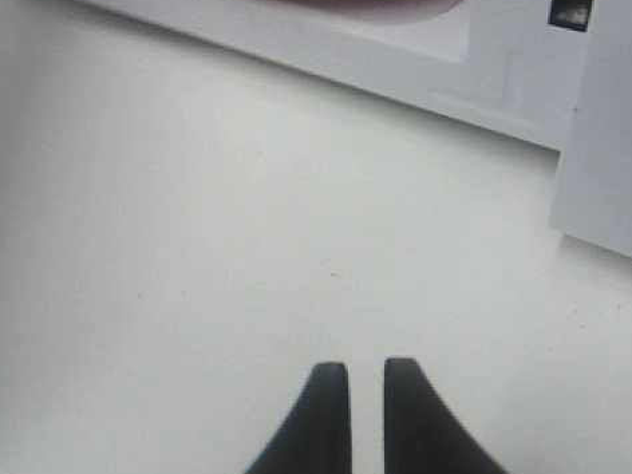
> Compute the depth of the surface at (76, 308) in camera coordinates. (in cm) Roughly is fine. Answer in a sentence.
The z-distance from the camera to the surface at (76, 308) is 26 centimetres.
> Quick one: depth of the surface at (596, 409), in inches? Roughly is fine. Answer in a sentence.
The range from the camera to the surface at (596, 409) is 8 inches.
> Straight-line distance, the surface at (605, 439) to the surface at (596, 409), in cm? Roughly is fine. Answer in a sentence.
The Euclidean distance from the surface at (605, 439) to the surface at (596, 409) measures 1 centimetre.
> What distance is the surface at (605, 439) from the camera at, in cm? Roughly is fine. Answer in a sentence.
Looking through the camera, the surface at (605, 439) is about 20 centimetres away.
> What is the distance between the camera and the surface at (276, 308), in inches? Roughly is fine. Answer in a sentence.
From the lens, the surface at (276, 308) is about 10 inches away.
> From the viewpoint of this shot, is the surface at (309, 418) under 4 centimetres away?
No
